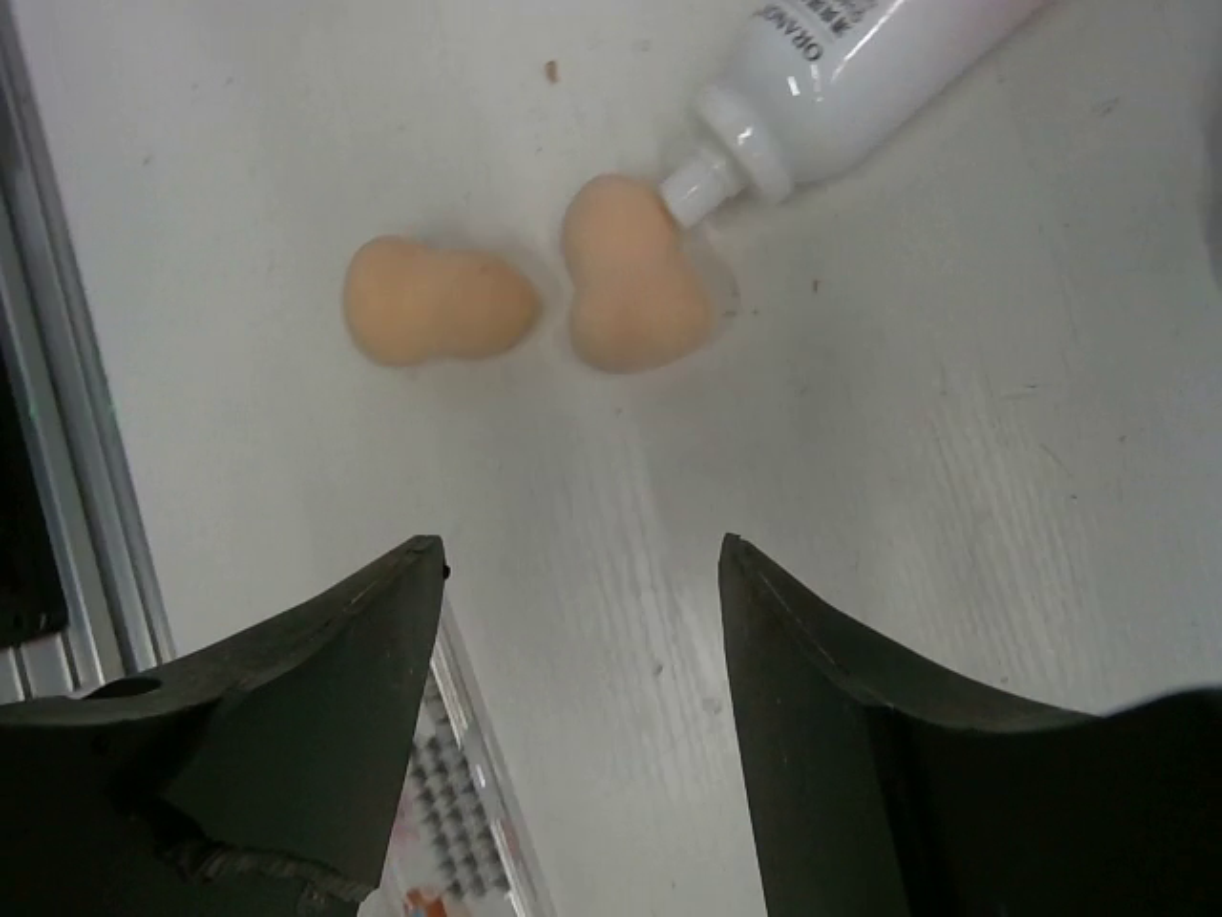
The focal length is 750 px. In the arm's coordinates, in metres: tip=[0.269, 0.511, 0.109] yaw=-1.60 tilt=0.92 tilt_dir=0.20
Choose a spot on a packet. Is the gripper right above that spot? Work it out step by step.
Packet: at (449, 822)
Where the gripper would land: (666, 525)
Gap right in the picture ≈ -0.077 m
Gap up in the picture ≈ -0.104 m
Picture right, in the arm's axes = (cos(yaw), sin(yaw)) = (cos(-1.60), sin(-1.60)) = (-0.029, -1.000)
Picture up, in the arm's axes = (-sin(yaw), cos(yaw)) = (1.000, -0.029)
Move = gap right × picture right + gap up × picture up = -0.077 × (-0.029, -1.000) + (-0.104) × (1.000, -0.029) = (-0.102, 0.080) m
Target = tip + move = (0.269, 0.511) + (-0.102, 0.080) = (0.167, 0.591) m
Length of the move = √((-0.102)² + 0.080²) = 0.130 m
Lined up (within 0.02 m)? 0.130 ≥ 0.02, so no
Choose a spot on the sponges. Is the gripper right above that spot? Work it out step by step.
Sponges: at (440, 306)
Where the gripper would land: (666, 525)
Gap right in the picture ≈ -0.060 m
Gap up in the picture ≈ 0.063 m
Picture right, in the arm's axes = (cos(yaw), sin(yaw)) = (cos(-1.60), sin(-1.60)) = (-0.029, -1.000)
Picture up, in the arm's axes = (-sin(yaw), cos(yaw)) = (1.000, -0.029)
Move = gap right × picture right + gap up × picture up = -0.060 × (-0.029, -1.000) + 0.063 × (1.000, -0.029) = (0.065, 0.058) m
Target = tip + move = (0.269, 0.511) + (0.065, 0.058) = (0.334, 0.569) m
Length of the move = √(0.065² + 0.058²) = 0.087 m
Lined up (within 0.02 m)? 0.087 ≥ 0.02, so no
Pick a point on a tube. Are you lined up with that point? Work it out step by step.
Tube: at (841, 86)
Where the gripper would land: (666, 525)
Gap right in the picture ≈ 0.049 m
Gap up in the picture ≈ 0.104 m
Picture right, in the arm's axes = (cos(yaw), sin(yaw)) = (cos(-1.60), sin(-1.60)) = (-0.029, -1.000)
Picture up, in the arm's axes = (-sin(yaw), cos(yaw)) = (1.000, -0.029)
Move = gap right × picture right + gap up × picture up = 0.049 × (-0.029, -1.000) + 0.104 × (1.000, -0.029) = (0.103, -0.052) m
Target = tip + move = (0.269, 0.511) + (0.103, -0.052) = (0.372, 0.459) m
Length of the move = √(0.103² + (-0.052)²) = 0.115 m
Lined up (within 0.02 m)? 0.115 ≥ 0.02, so no
